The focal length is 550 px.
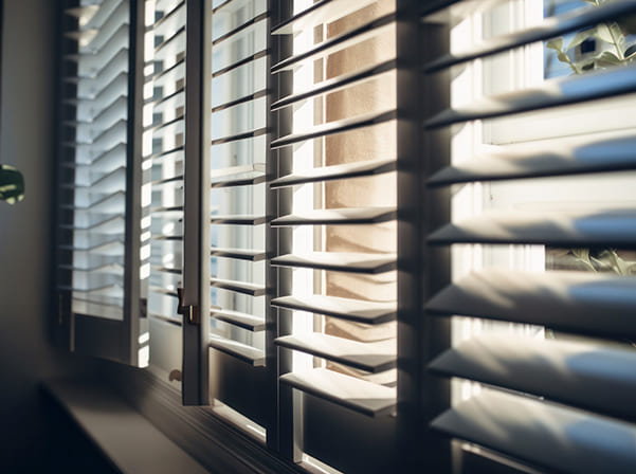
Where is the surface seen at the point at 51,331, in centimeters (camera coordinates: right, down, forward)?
(-89, 32, 182)

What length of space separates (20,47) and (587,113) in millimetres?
1861

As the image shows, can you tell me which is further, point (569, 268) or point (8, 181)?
point (8, 181)

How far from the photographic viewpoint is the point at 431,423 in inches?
21.2

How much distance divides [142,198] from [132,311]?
262mm

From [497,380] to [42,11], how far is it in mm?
2016

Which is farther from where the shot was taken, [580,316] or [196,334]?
[196,334]

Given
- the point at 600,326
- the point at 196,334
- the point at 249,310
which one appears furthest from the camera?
the point at 249,310

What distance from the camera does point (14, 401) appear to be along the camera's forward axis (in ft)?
5.85

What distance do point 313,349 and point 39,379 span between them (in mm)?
1481

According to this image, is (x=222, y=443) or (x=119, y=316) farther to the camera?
(x=119, y=316)

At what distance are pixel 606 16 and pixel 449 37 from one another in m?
0.20

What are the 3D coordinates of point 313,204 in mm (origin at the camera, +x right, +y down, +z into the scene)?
(-7, -54, 912)

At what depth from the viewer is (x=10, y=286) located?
1805 millimetres

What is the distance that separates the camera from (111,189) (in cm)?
150

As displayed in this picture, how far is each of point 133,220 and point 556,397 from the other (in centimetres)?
104

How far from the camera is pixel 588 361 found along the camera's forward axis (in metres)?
0.46

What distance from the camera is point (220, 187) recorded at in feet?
3.25

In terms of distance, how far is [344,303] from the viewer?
724mm

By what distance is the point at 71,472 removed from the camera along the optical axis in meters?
1.72

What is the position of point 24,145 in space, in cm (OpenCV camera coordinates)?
(-99, -31, 184)

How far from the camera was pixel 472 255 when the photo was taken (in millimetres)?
600

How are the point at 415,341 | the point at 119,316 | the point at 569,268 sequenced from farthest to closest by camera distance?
the point at 119,316 > the point at 569,268 > the point at 415,341
